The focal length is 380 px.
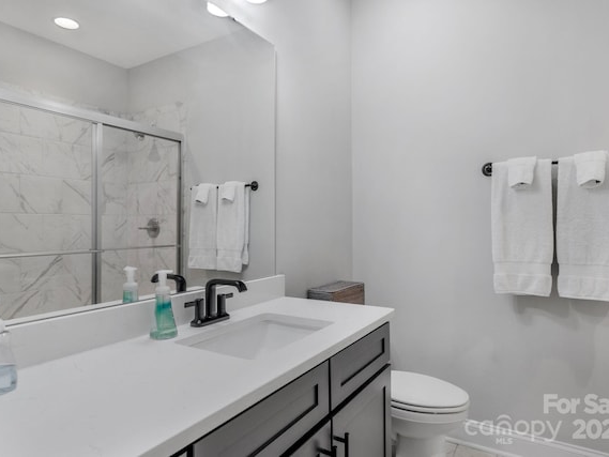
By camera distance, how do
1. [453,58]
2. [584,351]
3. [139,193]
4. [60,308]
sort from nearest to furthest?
[60,308] < [139,193] < [584,351] < [453,58]

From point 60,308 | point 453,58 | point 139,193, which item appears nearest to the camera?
point 60,308

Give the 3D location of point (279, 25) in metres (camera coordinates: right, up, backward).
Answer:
(-0.12, 0.97, -1.82)

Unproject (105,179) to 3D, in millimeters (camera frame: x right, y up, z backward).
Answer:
(-560, 139, -1087)

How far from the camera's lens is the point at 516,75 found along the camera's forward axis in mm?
1901

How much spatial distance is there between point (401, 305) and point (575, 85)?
1396 millimetres

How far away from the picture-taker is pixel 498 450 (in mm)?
1922

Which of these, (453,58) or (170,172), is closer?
(170,172)

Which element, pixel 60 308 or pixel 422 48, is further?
pixel 422 48

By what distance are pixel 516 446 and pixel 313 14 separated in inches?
97.1

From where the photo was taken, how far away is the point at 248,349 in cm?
133

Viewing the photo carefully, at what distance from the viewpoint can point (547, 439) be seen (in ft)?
6.03

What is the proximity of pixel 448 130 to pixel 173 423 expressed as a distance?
6.43ft

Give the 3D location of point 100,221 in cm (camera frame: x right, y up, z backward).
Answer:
(-57, 2, -108)

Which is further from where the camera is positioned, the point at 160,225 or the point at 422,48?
the point at 422,48

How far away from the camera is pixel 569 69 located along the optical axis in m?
1.78

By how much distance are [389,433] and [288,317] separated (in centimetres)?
58

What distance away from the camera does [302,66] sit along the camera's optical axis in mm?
1974

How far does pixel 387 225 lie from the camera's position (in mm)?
2263

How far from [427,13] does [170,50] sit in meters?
1.54

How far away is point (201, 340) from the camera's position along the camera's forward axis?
1.16m

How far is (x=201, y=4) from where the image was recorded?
4.66 ft

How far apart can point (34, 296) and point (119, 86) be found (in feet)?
2.05
